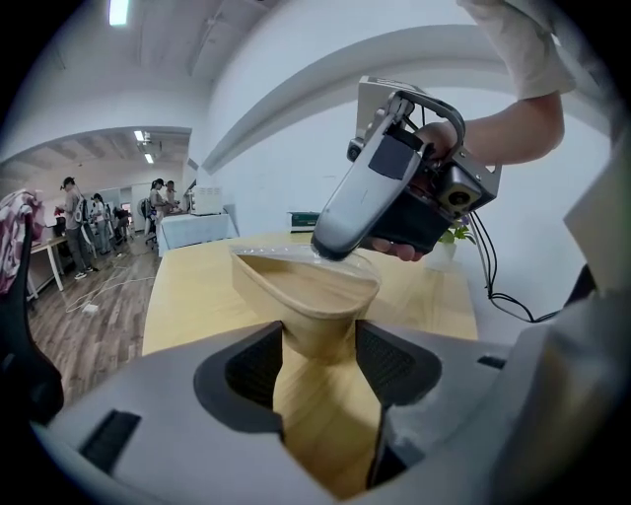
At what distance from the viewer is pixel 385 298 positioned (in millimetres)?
197

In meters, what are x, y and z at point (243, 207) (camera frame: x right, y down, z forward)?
(-0.670, -0.379, 1.230)

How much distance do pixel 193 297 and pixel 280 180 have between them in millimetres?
829

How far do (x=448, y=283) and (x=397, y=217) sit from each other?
0.241 metres

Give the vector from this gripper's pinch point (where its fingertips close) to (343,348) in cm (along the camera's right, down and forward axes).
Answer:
(1.6, 3.8, 1.2)

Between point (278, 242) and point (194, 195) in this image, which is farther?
point (194, 195)

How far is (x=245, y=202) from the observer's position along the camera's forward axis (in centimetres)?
117.8

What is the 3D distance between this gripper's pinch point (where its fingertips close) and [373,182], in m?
0.103

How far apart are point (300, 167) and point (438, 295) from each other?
783 millimetres

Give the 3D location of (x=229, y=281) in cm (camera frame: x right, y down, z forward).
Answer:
(-14.1, 5.1, 21.5)

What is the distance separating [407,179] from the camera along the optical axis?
3.30 inches

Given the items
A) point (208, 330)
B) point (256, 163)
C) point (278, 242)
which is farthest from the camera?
point (256, 163)

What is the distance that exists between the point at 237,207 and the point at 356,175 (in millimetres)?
1520

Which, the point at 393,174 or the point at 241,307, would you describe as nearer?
the point at 393,174

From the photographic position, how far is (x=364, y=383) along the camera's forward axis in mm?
89

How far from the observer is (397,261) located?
33.1cm

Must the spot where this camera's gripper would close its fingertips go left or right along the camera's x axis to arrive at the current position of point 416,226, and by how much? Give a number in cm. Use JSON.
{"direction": "right", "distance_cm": 7.9}

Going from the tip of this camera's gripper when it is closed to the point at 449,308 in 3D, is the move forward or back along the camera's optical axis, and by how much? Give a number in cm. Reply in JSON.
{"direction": "forward", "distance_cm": 5.7}

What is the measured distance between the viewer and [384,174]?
8.6cm

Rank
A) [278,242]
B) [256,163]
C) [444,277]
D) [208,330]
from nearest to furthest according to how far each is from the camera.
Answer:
[208,330] → [444,277] → [278,242] → [256,163]

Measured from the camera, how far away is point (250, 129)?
945 millimetres

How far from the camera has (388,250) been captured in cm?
12.6

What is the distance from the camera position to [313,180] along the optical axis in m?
0.685

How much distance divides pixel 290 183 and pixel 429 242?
0.804 meters

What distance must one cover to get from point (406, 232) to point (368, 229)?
50 mm

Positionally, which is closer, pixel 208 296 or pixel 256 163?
pixel 208 296

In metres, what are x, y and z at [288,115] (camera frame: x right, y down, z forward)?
(-0.173, -0.794, 0.697)
